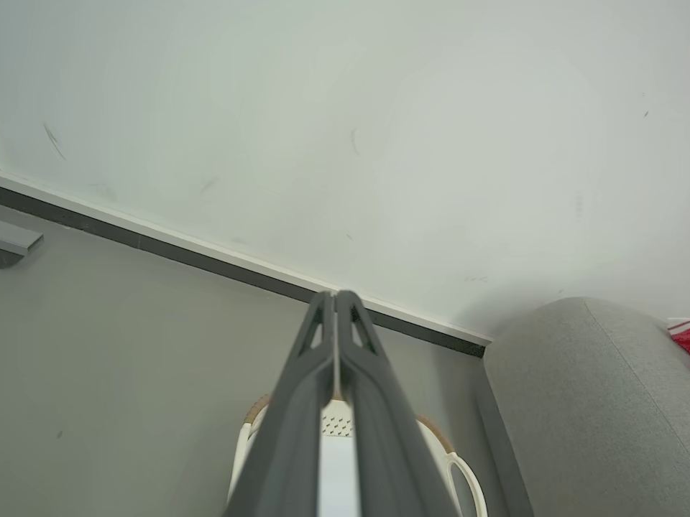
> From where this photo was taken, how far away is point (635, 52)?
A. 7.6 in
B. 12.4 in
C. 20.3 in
C.
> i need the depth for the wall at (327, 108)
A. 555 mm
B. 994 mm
A.
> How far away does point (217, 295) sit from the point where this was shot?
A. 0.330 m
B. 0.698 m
B.
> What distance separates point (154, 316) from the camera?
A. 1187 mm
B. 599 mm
B.
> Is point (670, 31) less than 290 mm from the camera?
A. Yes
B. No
B.
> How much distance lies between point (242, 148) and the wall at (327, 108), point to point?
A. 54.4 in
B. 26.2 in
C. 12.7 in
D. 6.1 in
D.
